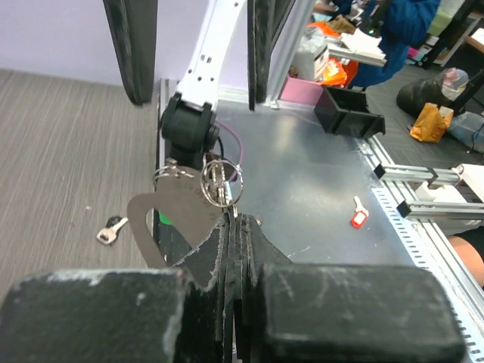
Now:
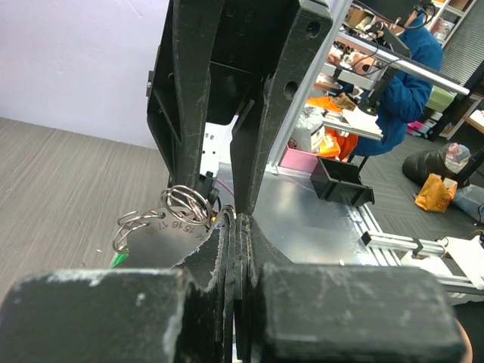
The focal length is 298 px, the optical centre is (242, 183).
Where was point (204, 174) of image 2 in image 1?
[201, 107]
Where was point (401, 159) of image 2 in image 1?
[396, 91]
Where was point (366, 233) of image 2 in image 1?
[379, 165]
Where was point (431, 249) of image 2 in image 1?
[446, 178]
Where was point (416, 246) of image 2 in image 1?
[431, 175]
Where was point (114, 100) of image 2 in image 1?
[80, 29]
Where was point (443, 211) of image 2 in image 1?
[438, 141]
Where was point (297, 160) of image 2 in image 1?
[299, 92]
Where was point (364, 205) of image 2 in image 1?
[374, 136]
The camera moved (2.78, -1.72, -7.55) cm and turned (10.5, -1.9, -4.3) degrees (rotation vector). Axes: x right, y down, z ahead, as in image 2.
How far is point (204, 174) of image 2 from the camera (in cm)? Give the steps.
Match in image 1: (201, 107)
Lens distortion: small
Corrected for the turn = (201, 107) rotated by (-10.5, 1.9, 4.3) degrees = (216, 161)
Parallax in y = 161 − 174 = -13 px
Pixels from centre = 161 − 183 = -22 px
Depth = (focal length × move down − pixels from centre × move ahead) ÷ parallax = (298 × (-1.72) − (-22) × (-7.55)) ÷ (-13) = (-512.56 − 166.1) ÷ (-13) = -678.66 ÷ (-13) = 52.2 cm
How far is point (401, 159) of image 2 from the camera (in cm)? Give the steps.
Match in image 1: (396, 91)
Lens distortion: small
Corrected for the turn = (396, 91) rotated by (-10.5, 1.9, 4.3) degrees = (407, 159)
Parallax in x = 407 − 401 = 6 px, too small to triangulate
Estimated depth ≈ 352.8 cm
